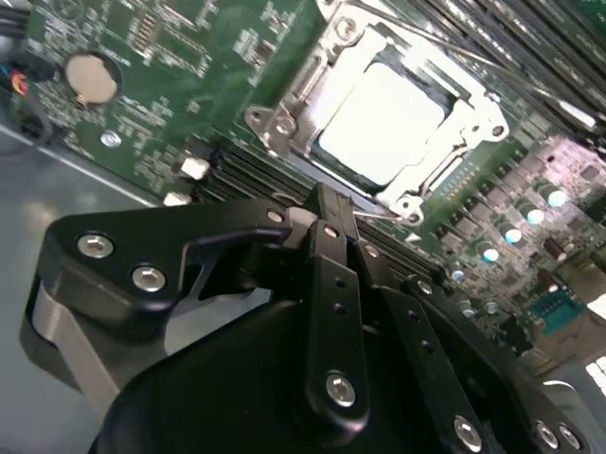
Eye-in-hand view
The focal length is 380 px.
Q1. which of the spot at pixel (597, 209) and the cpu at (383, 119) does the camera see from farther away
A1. The spot at pixel (597, 209)

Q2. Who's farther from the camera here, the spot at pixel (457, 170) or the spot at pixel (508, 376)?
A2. The spot at pixel (457, 170)

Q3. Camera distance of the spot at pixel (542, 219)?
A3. Approximately 19.4 cm

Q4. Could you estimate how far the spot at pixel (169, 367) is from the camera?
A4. Approximately 6.3 cm

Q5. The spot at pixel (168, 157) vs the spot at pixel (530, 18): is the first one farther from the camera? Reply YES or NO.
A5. YES

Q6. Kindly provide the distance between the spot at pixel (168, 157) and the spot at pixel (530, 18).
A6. Approximately 16.5 cm

